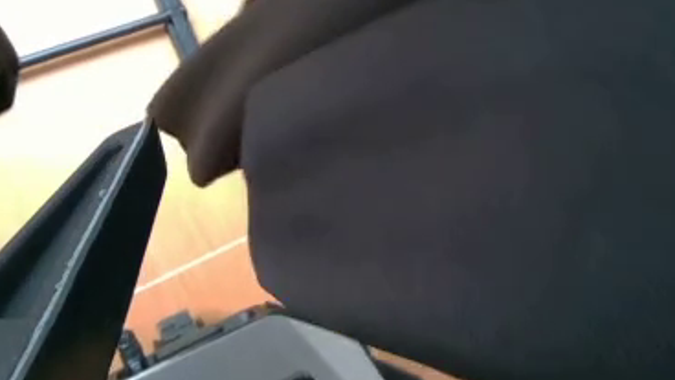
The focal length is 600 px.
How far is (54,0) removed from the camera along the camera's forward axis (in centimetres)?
95.7

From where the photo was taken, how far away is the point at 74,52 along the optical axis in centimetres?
96.6

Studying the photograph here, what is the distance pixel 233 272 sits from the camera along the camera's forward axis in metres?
1.03

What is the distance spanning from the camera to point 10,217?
0.92 meters

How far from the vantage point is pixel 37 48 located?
3.106ft

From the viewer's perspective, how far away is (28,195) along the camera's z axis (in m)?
0.93

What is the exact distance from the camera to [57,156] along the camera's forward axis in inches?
37.29

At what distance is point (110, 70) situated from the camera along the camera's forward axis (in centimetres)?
99.5
